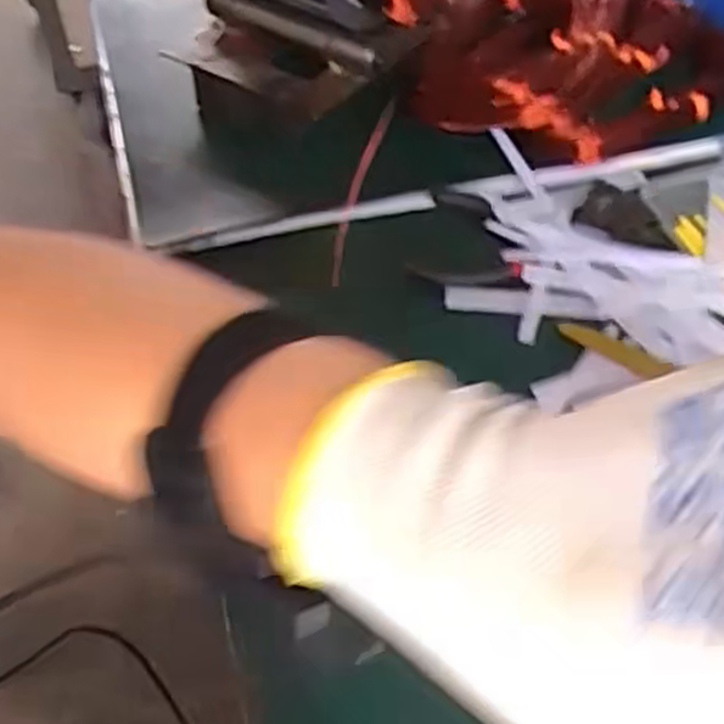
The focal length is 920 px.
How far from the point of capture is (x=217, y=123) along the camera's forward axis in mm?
621

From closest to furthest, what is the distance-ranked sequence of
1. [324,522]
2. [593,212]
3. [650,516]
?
[650,516] → [324,522] → [593,212]

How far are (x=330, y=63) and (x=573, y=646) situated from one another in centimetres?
49.9

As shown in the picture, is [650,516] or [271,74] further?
[271,74]

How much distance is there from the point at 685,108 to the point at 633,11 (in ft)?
0.26

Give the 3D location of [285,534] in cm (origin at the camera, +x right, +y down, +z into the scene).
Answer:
(-1.7, 3.9, 20.8)

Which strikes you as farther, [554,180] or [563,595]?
[554,180]

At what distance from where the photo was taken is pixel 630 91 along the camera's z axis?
597 millimetres

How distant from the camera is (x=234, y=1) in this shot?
627 millimetres

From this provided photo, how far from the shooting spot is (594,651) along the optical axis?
0.16 meters

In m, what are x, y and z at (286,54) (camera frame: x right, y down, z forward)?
(-0.050, -0.202, 0.619)

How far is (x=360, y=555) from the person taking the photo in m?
0.19

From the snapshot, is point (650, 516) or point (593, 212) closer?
point (650, 516)

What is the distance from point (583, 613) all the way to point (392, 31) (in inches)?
20.59

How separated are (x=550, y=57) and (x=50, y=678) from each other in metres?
0.97

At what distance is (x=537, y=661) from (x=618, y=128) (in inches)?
19.13

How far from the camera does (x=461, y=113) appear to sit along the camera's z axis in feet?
1.85

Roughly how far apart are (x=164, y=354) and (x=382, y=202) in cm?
32.9

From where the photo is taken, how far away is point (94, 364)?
0.26m

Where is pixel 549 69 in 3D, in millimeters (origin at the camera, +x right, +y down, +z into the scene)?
(120, -187, 602)

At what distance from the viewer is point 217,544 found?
36.0cm

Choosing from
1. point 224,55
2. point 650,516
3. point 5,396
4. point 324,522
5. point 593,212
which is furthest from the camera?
point 224,55

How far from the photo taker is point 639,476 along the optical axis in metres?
0.16
